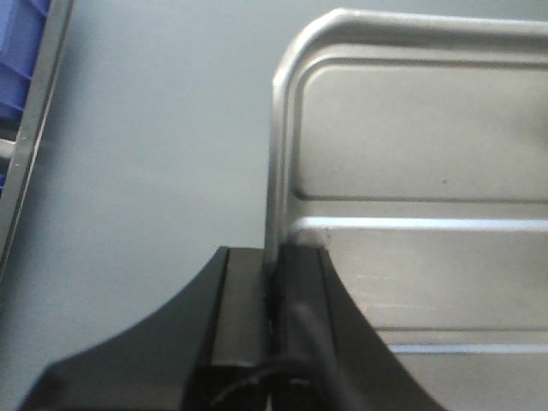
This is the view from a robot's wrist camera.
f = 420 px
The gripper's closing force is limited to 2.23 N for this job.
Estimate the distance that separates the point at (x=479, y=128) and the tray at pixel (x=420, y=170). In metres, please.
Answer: 0.022
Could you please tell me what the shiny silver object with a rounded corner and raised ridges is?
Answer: It looks like a metal tray.
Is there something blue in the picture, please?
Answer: Yes, there is.
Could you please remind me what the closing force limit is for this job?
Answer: 2.23 N.
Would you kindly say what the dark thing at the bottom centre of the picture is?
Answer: The gripper's fingers.
